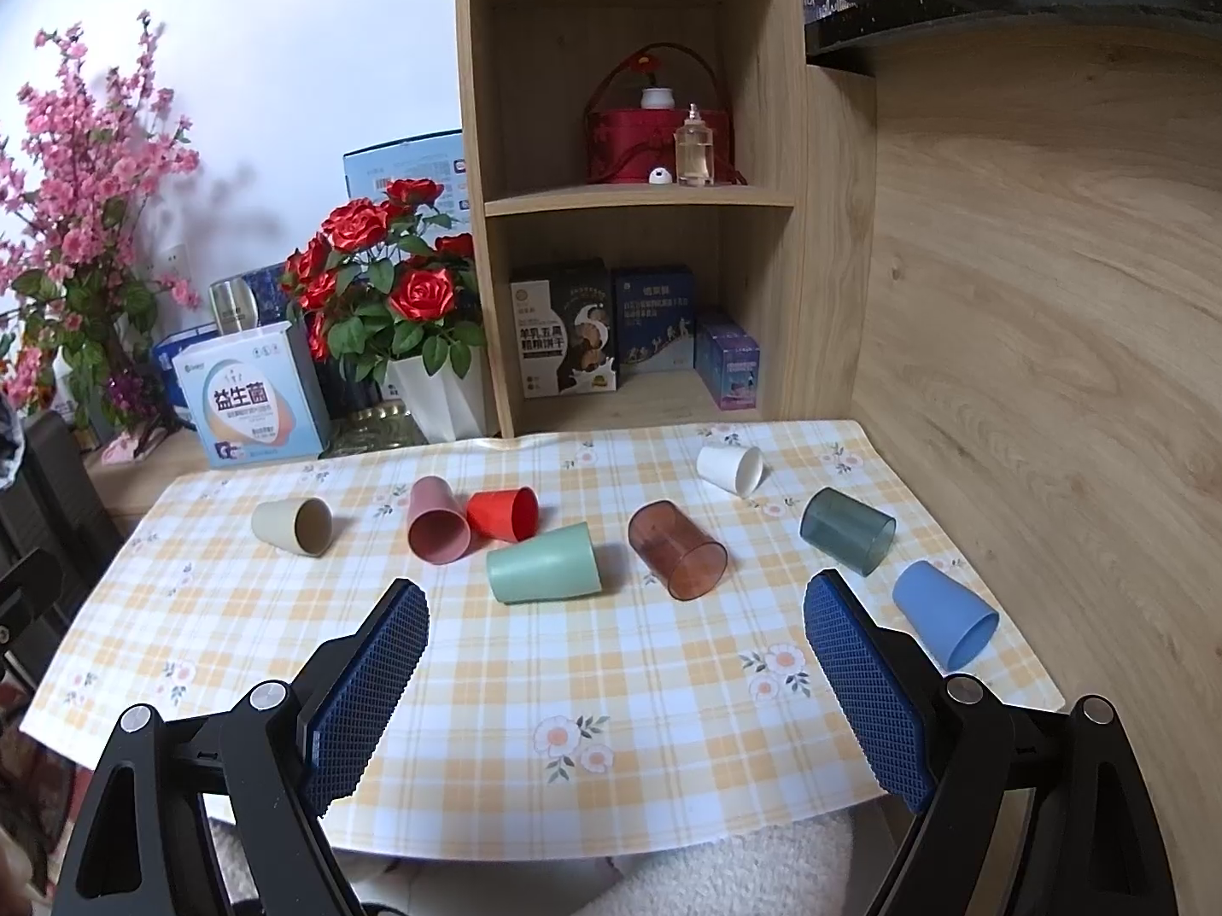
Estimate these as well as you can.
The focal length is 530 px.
Is the list [the white cup at x=731, y=468, the pink cup at x=437, y=526] already sorted by image x from largest to smallest, with x growing rightward?
Answer:
yes
If only the right half of the picture were kept, would the beige cup at x=295, y=526 be cropped out?
Answer:
yes
Using only one horizontal arrow key, which one, right or left, walks a crosshair from the mint-green cup at x=556, y=564 onto the beige cup at x=295, y=526?
Answer:
left
